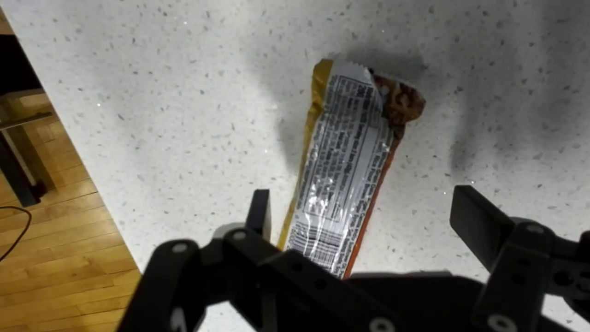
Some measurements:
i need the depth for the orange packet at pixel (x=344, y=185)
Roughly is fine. about 16 centimeters
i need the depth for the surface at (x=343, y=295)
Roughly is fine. about 8 centimeters
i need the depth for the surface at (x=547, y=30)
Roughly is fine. about 15 centimeters
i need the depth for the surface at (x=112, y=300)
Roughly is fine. about 151 centimeters
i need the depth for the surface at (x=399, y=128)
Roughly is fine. about 16 centimeters
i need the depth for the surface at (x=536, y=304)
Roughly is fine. about 7 centimeters
